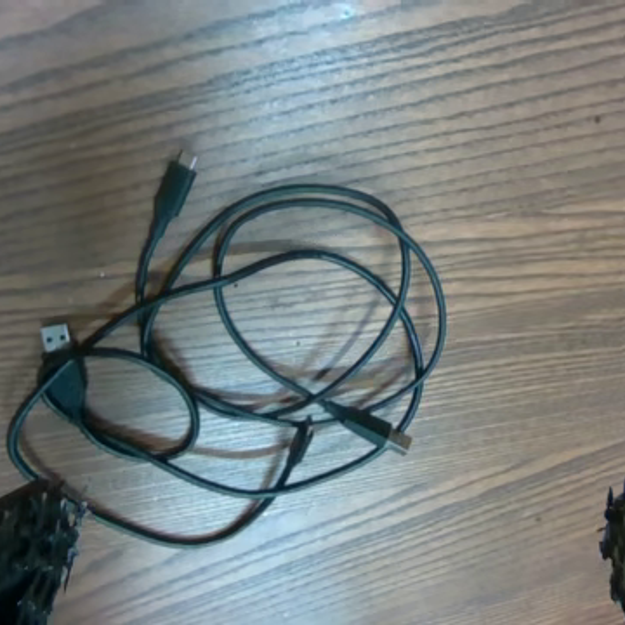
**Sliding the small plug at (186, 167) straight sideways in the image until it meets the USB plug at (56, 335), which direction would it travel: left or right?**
left

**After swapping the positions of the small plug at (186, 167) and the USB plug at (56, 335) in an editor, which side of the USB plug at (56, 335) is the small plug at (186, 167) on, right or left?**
left

